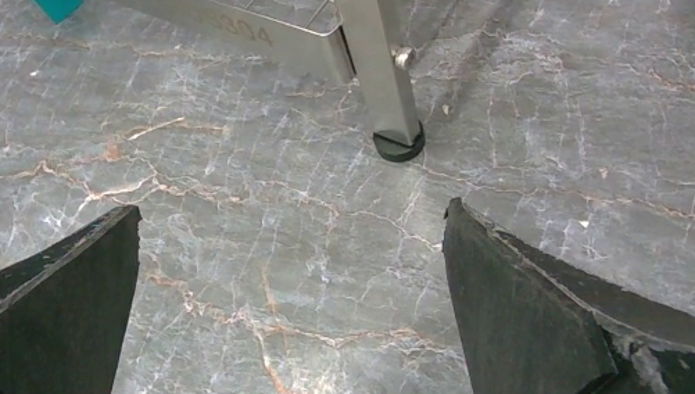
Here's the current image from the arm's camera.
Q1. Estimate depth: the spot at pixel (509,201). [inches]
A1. ~10.0 in

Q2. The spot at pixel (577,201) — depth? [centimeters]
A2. ~24.8 cm

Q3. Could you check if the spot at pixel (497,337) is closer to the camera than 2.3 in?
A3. no

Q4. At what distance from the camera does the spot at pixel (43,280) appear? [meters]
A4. ~0.092 m

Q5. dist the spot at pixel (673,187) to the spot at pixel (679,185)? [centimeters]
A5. ~0.2 cm

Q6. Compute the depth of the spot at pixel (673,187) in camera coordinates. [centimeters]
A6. ~24.2 cm

